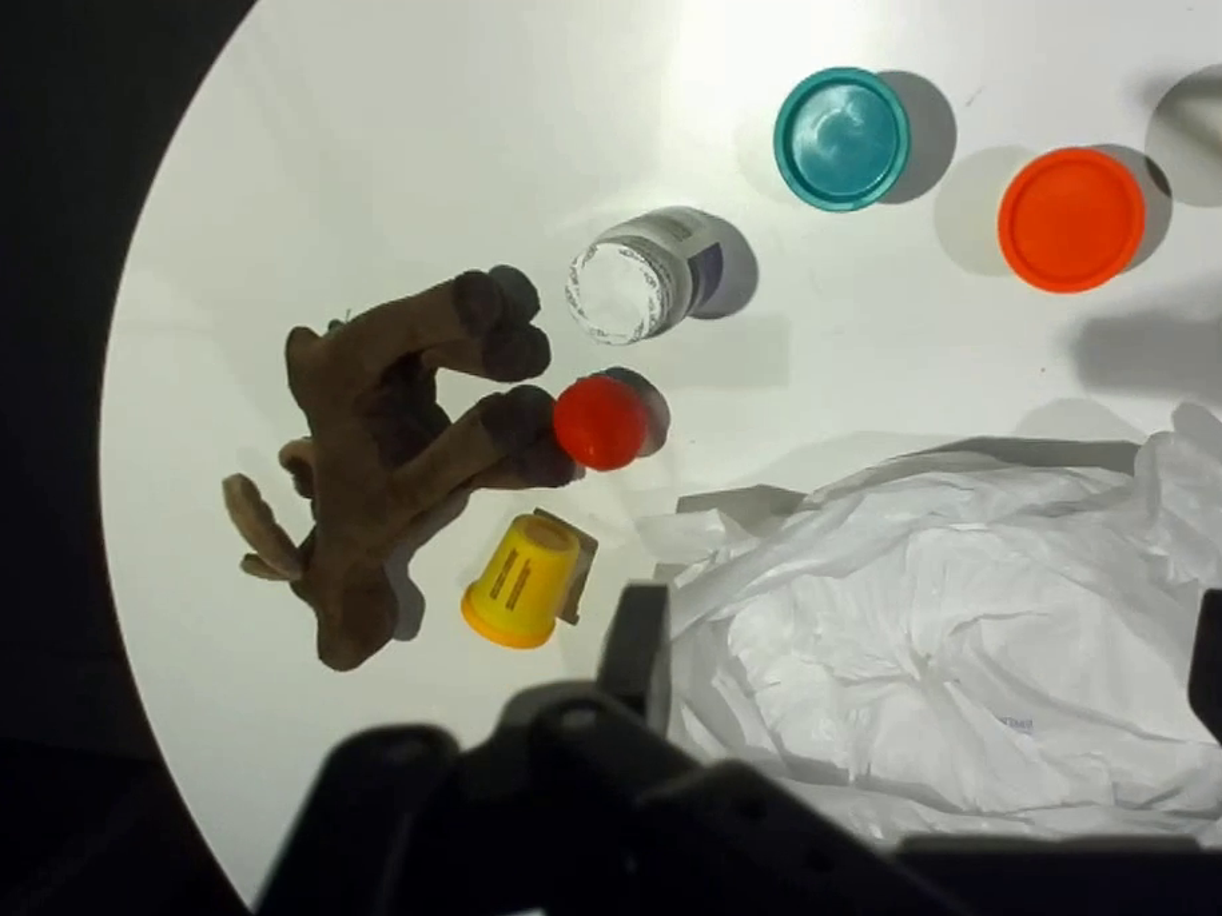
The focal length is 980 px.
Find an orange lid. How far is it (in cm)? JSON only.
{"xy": [1070, 222], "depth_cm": 35.6}
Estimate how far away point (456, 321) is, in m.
0.444
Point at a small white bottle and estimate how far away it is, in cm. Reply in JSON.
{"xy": [648, 271], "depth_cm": 36.5}
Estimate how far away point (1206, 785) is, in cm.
45.0
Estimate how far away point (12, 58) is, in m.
1.345
